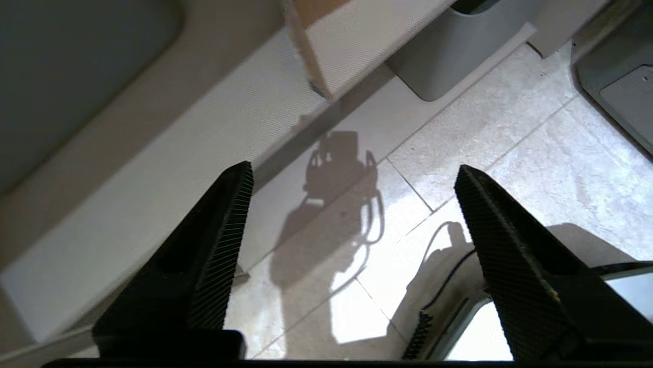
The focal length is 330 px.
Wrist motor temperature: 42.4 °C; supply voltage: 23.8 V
Along the optical axis, what's the offset from the point at (423, 20) to the point at (634, 234), in mm? A rough figure will do. Number only. Answer: 345
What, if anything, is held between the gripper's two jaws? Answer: Nothing
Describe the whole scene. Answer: Two black, ridged gripper fingers reach in from the bottom of the view, open and empty, over a light tiled floor with a dark shadow on it. A pale surface with a brownish upright panel edge runs across the upper left, and a grey container-like object stands near the top. At the lower right there is a dark cable beside a bright white object with a dark edge.
Distance of the floor tiles at (510, 153) from the lens, in mm? A rough figure will do. Number only. Answer: 611
Tell which is farther away: the point at (92, 191) or the point at (633, 69). Answer: point at (633, 69)
Report the depth value at the point at (280, 289). (Unit: mm) A rough figure will do. Number only. Answer: 623
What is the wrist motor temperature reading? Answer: 42.4 °C
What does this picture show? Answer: It shows an open two-fingered black gripper above a pale tiled floor, with a shadow cast on the floor and some grey and white objects around it.
